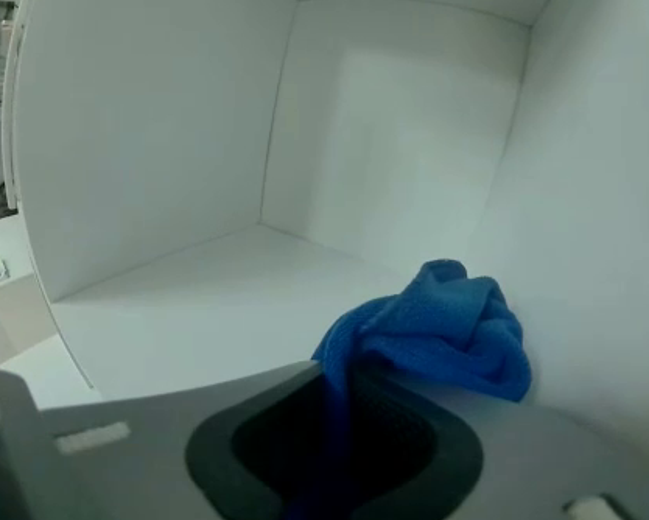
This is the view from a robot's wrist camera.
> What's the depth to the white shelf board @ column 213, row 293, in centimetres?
Roughly 17.4 centimetres.
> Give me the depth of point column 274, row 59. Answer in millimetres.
214 millimetres from the camera.
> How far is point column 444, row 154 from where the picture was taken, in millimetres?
Roughly 198 millimetres from the viewpoint.
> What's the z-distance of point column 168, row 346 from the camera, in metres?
I'd estimate 0.124 metres.
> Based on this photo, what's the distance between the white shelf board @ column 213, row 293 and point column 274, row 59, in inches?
It comes to 10.0 inches.
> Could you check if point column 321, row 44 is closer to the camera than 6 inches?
No
